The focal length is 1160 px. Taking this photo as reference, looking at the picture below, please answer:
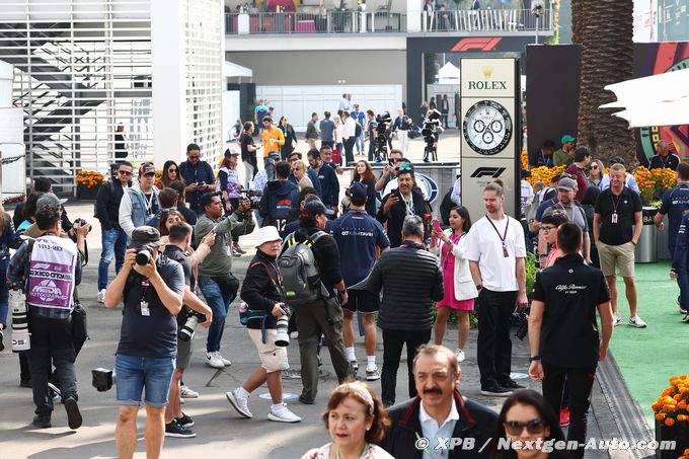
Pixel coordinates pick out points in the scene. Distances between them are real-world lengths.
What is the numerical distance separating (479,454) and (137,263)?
309 centimetres

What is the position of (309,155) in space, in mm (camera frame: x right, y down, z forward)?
(-524, -1109, 17375)

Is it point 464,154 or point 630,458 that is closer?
point 630,458

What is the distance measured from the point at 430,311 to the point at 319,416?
128cm

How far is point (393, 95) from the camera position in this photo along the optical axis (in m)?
62.9

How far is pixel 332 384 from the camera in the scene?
1098 cm

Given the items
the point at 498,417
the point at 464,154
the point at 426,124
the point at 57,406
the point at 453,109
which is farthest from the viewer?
the point at 453,109

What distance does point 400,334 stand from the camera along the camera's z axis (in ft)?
31.4

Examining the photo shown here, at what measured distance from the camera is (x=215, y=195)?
11203 mm

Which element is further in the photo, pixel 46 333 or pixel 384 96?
pixel 384 96

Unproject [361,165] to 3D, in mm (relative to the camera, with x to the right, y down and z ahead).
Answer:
(222, -849, 15414)

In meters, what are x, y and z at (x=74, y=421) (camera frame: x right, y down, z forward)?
(-2.15, 1.52, 9.23)

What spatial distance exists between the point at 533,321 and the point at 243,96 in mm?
55162

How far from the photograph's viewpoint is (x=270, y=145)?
93.8 ft

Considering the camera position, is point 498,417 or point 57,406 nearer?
point 498,417

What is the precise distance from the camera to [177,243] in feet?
28.8

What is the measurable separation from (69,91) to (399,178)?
15.8 m

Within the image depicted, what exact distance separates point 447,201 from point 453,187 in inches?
11.8

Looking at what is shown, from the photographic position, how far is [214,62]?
3266cm

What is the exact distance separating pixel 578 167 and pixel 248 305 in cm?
765

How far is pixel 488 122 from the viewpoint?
15375 millimetres

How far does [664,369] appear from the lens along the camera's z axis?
11.5 metres

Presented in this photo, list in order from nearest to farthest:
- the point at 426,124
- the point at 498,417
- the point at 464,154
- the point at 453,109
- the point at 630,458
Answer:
the point at 498,417 → the point at 630,458 → the point at 464,154 → the point at 426,124 → the point at 453,109
